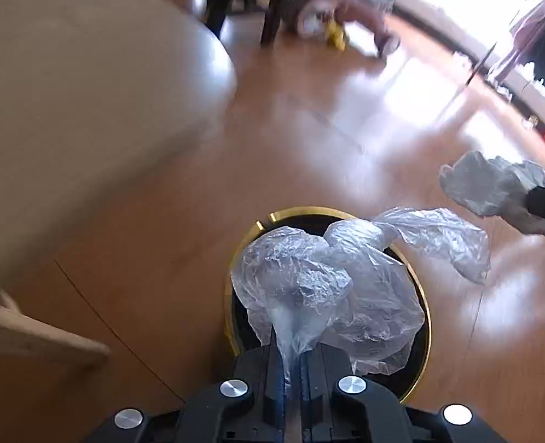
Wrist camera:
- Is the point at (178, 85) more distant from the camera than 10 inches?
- no
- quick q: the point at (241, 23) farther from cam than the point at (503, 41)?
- no
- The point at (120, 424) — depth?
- about 2 inches
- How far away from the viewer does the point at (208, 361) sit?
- about 19 inches
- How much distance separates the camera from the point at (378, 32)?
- about 57 inches
